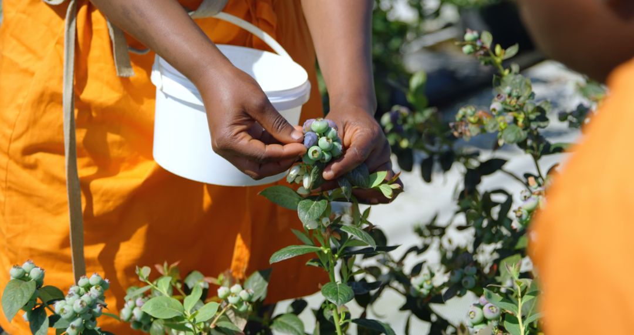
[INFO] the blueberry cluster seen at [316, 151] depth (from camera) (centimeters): 124
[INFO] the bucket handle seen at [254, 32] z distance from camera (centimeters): 145
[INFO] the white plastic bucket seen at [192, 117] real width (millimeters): 205
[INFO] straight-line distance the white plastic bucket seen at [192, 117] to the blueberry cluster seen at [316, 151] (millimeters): 201
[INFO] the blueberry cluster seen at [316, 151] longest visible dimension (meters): 0.09
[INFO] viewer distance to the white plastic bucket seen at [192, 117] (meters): 1.37
